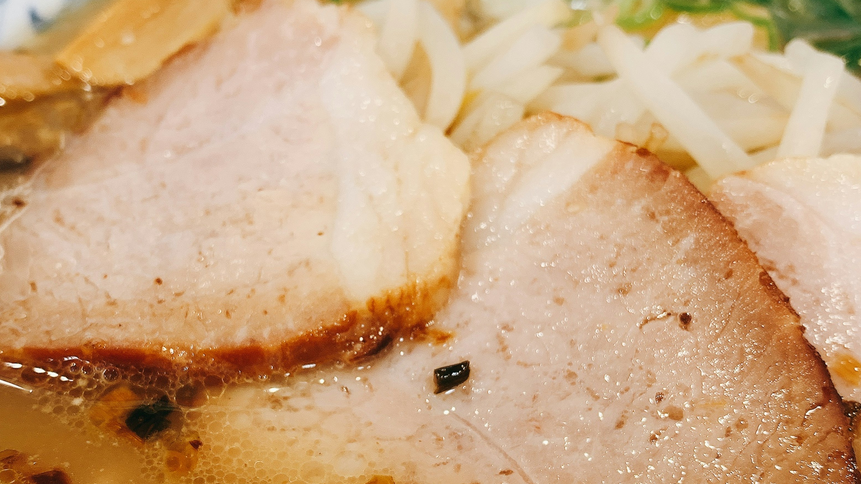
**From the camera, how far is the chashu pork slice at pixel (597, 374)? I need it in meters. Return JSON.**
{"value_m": 0.177}

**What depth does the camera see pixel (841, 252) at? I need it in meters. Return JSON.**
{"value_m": 0.186}

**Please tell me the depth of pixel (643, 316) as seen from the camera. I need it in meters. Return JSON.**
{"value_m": 0.178}

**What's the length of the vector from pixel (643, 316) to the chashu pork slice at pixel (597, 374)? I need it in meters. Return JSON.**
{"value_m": 0.010}

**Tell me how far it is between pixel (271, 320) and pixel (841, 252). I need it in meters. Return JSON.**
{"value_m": 0.078}

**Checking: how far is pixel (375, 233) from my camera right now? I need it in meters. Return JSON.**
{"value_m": 0.184}

